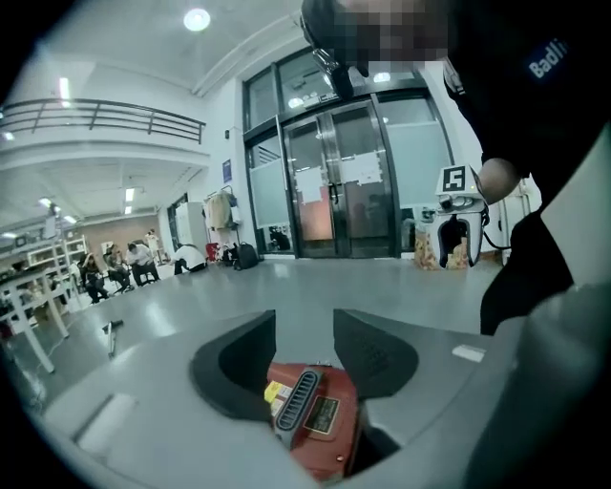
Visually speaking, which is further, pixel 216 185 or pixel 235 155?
pixel 216 185

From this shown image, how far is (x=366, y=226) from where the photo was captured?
208.7cm

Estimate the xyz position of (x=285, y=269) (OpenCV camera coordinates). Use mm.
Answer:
(-278, 423, 2150)

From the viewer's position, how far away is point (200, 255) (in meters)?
2.663

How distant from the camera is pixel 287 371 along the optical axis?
226 mm

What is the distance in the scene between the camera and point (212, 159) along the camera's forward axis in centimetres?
281.3

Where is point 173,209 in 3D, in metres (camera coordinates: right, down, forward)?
(-5.725, -1.416, 4.947)

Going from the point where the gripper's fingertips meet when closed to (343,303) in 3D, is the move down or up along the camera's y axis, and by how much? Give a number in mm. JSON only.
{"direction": "down", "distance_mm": 460}

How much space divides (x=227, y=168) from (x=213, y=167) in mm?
607

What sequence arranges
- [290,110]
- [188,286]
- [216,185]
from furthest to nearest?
[216,185] → [290,110] → [188,286]

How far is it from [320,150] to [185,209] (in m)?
3.361

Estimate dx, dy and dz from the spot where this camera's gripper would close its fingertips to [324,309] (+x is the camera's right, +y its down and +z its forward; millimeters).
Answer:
(149, 486, 963)

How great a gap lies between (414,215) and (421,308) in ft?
4.776

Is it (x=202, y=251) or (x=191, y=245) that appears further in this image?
(x=202, y=251)

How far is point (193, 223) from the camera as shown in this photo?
3.038m

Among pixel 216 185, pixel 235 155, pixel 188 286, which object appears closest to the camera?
pixel 188 286

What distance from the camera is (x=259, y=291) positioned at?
1517 millimetres

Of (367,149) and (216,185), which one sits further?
(216,185)

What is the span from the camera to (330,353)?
2.159 ft

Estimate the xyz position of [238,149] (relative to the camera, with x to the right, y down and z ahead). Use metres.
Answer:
(-1.366, -1.917, 2.533)

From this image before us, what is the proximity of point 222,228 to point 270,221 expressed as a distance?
931mm

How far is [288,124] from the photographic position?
7.223 feet

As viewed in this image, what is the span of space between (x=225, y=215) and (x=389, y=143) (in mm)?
2838

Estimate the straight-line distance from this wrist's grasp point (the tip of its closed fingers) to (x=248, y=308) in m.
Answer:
1.301

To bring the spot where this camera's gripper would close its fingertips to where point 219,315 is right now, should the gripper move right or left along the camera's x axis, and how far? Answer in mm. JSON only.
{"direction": "left", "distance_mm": 747}

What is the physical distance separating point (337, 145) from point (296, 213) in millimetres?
1313

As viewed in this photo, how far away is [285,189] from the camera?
2.432 m
